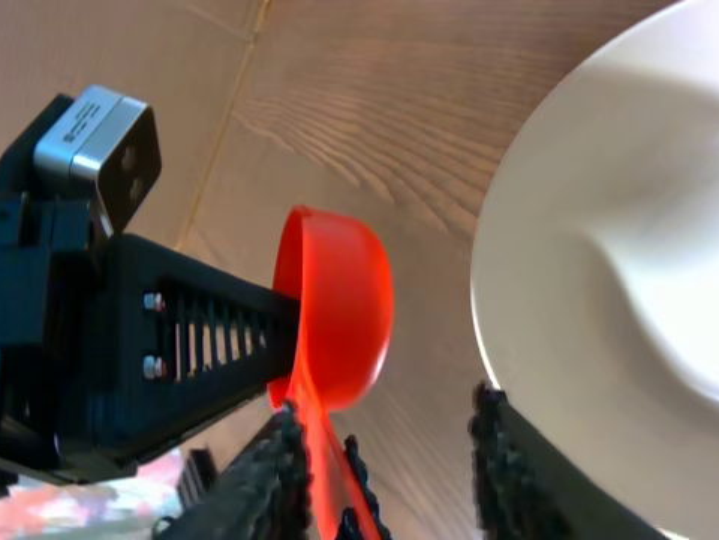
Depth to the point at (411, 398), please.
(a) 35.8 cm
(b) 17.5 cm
(a)
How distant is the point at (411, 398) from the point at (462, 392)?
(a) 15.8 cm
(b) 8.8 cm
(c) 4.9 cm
(c)
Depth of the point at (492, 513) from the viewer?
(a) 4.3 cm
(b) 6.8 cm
(b)
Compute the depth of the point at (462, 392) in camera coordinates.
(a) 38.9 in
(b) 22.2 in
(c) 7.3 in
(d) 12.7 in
(d)
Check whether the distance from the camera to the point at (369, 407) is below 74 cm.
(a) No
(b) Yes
(b)
